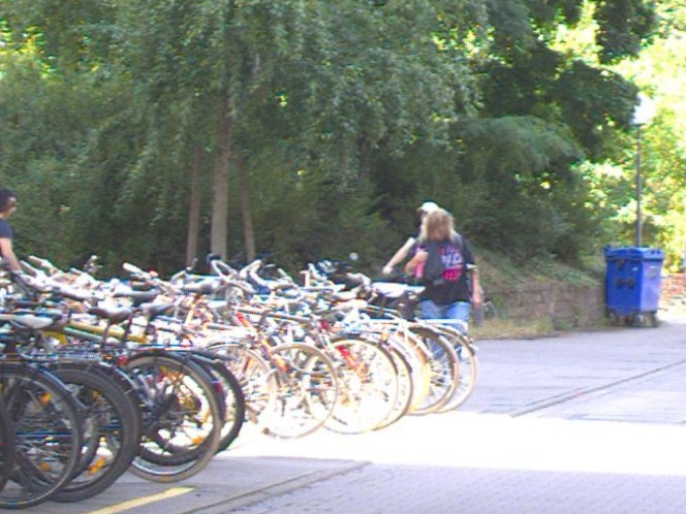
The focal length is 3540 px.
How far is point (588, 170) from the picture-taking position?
2296 inches

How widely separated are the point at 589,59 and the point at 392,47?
14.9 meters

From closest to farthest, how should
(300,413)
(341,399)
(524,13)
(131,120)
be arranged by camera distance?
(300,413) → (341,399) → (131,120) → (524,13)

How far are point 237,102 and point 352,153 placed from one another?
1.63 m

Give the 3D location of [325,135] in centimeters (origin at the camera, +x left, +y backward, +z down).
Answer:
(21, -4299, -146)

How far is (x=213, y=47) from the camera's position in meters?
43.2

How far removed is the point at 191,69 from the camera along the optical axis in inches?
1703

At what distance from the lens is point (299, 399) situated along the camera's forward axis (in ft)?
74.1

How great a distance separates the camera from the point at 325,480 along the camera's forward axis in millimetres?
19956

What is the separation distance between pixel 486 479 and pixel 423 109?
83.5 ft

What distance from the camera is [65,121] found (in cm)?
4610

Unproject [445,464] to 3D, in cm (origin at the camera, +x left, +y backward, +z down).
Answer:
(-62, -2157, 126)

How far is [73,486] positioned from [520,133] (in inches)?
1421

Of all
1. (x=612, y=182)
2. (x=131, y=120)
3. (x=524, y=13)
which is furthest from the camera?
(x=612, y=182)

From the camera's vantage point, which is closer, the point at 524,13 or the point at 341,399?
the point at 341,399

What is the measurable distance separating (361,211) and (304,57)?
7.42 meters

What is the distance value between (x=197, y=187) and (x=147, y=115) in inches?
65.8

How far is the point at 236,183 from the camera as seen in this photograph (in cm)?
4732

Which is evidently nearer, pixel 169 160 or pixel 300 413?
pixel 300 413

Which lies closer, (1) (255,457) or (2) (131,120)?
(1) (255,457)

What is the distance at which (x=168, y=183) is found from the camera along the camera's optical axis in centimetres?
4595

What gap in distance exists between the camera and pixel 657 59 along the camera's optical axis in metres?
69.2

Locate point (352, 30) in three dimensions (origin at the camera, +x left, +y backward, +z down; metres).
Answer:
(-0.12, -41.84, -2.67)
